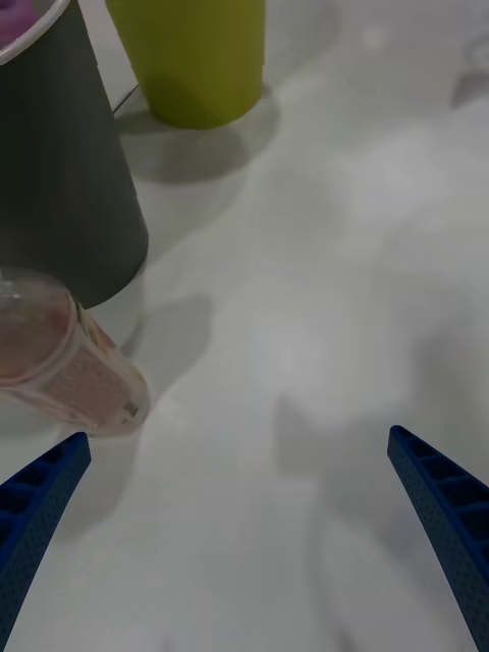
How distant is pixel <326, 139> from pixel <248, 372> in inches?

Approx. 12.0 inches

Estimate the distance from the camera to pixel <97, 606>. Report lengths in inches.

Approx. 11.1 inches

Who's farther from the camera here, pixel <423, 304> or pixel <148, 124>?

Pixel <148, 124>

Checking: how far is pixel <326, 139> from my camera right now in inches?

Approx. 18.6 inches

